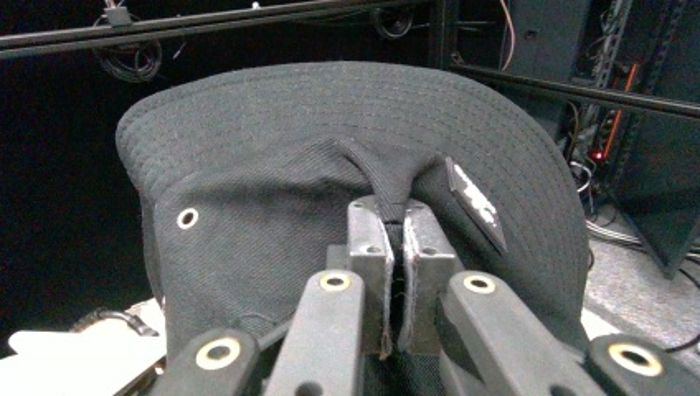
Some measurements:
<question>I'd like the distance from the camera to the hat seen at (331, 205). I need it in mm. Return JSON.</question>
<answer>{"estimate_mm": 116}</answer>
<question>Guess how far pixel (347, 188) is from the lens. I need it in mm. Return JSON.</question>
<answer>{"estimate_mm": 116}</answer>
<question>Please determine how far apart the hat seen at (331, 205) and pixel (129, 94) are. I need it in mm. Return JSON.</question>
<answer>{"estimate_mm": 1061}</answer>
<question>In terms of distance to the camera, which is greater: pixel (448, 68) or pixel (610, 231)? Return JSON.</question>
<answer>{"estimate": "pixel (610, 231)"}</answer>
<question>Give me the range from the camera to pixel (38, 367). I need it in mm. Return JSON.</question>
<answer>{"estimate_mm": 237}</answer>
